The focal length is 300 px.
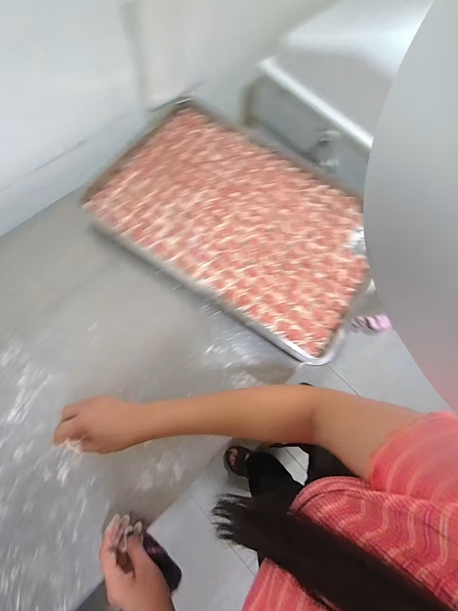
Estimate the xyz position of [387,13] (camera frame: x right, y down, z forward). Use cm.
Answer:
(34.6, -63.8, 65.1)

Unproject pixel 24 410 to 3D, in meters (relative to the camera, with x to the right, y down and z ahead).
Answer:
(-0.348, 0.178, 0.495)

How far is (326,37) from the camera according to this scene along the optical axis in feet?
2.273

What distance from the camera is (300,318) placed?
0.561m

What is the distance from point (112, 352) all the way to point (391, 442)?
46.2cm

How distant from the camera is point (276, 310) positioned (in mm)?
559

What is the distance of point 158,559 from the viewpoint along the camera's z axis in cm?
105.3

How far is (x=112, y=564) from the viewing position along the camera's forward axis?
0.388m

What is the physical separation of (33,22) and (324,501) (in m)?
0.836

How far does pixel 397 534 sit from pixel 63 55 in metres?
0.846

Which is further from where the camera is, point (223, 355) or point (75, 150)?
point (75, 150)

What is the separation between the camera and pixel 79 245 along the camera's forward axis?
22.84 inches

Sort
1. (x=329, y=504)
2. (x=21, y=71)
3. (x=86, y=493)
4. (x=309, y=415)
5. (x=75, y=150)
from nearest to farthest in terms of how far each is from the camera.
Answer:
(x=329, y=504) < (x=309, y=415) < (x=86, y=493) < (x=21, y=71) < (x=75, y=150)

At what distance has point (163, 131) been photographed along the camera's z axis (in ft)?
2.223

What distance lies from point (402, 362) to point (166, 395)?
121.7cm

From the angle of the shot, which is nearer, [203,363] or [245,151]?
[203,363]

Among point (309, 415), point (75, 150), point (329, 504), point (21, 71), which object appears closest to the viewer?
point (329, 504)

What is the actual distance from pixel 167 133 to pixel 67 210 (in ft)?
0.957

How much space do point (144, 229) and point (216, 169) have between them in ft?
0.707

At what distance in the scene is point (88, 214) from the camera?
585 millimetres

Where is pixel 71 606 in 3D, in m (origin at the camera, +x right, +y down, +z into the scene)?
(-0.224, 0.428, 0.421)

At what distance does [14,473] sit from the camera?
470mm

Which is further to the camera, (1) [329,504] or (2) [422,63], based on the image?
(2) [422,63]
